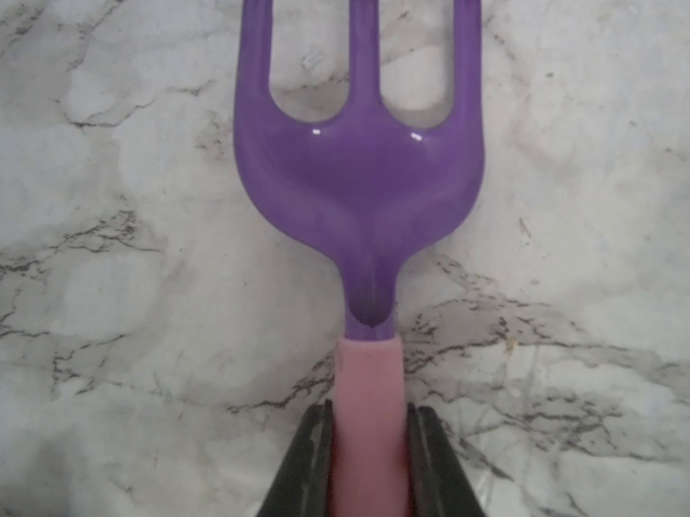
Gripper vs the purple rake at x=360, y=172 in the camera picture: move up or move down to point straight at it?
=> Up
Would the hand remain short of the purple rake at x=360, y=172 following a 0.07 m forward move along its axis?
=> No
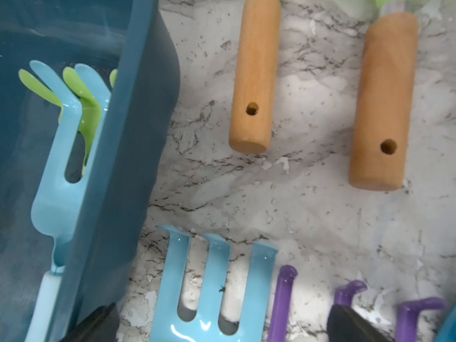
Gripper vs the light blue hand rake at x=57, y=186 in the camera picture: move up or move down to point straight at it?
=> Up
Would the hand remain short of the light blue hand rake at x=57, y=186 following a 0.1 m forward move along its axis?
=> No
